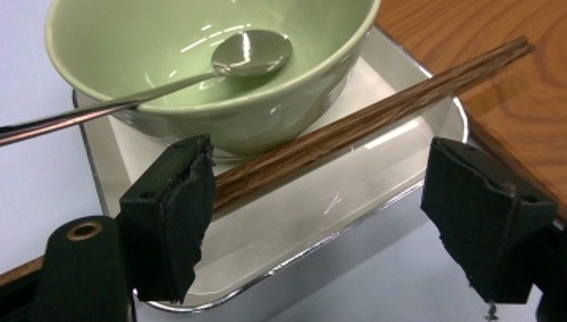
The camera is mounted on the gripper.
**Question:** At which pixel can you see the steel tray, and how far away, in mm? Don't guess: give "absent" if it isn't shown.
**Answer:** (277,233), 142 mm

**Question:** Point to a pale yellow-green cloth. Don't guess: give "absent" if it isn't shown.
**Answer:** absent

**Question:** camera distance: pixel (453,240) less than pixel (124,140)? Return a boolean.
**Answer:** True

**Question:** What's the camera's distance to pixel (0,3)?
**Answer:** Looks like 250 mm.

